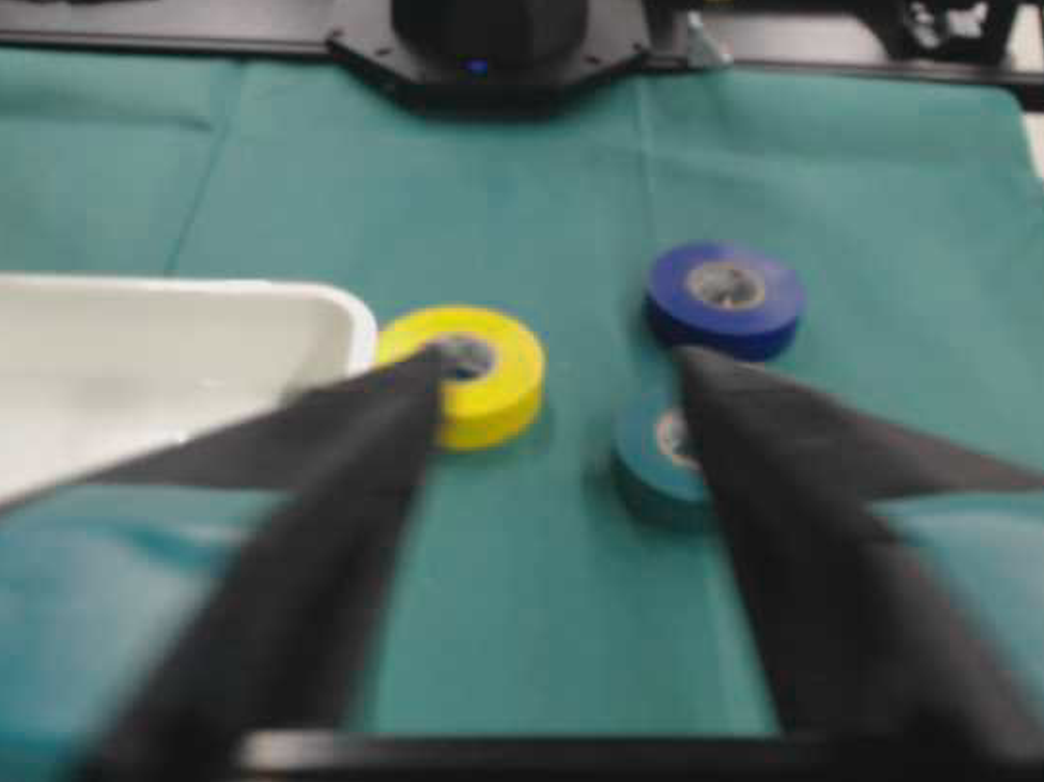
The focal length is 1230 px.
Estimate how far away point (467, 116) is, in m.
0.745
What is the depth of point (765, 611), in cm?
13.3
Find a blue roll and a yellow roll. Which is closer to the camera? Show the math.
Blue roll: at (730, 301), depth ≈ 57.0 cm
Yellow roll: at (492, 399), depth ≈ 50.4 cm
Compare the depths: 50.4 < 57.0
Closer to the camera: yellow roll
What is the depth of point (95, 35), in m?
0.829
